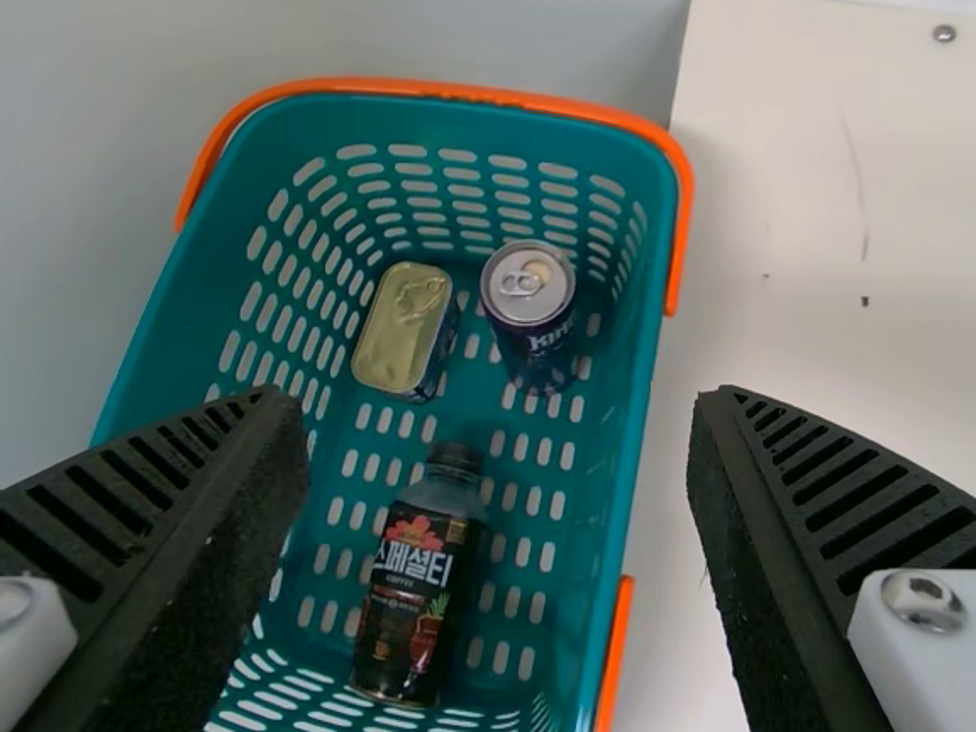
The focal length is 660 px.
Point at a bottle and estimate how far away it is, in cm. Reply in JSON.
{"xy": [415, 593], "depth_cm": 41.1}
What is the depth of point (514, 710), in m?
0.423
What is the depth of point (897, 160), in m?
0.410
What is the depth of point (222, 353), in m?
0.389
